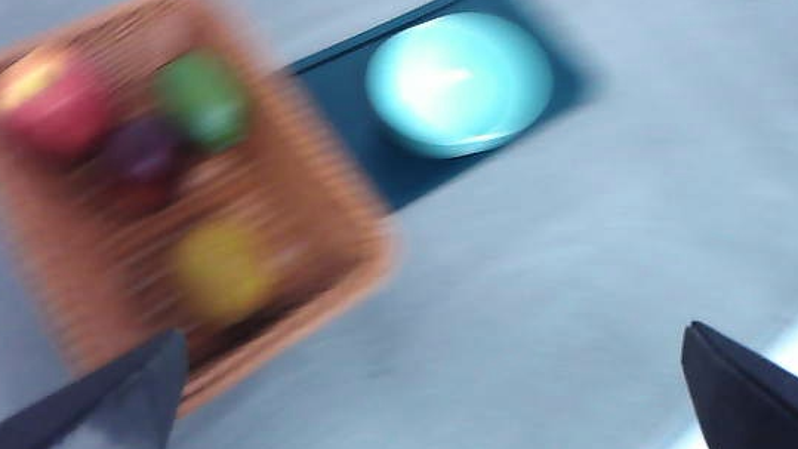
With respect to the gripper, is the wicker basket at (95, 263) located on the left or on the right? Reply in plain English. The wicker basket at (95, 263) lies to the gripper's left.
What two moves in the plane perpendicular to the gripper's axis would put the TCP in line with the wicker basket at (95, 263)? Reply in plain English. The alignment correction needed for the wicker basket at (95, 263) in the gripper frame is 0.233 m left and 0.140 m down.
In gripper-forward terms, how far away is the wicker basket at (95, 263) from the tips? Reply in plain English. The wicker basket at (95, 263) lies ahead of the gripper tips, along the gripper axis, by 0.305 m.
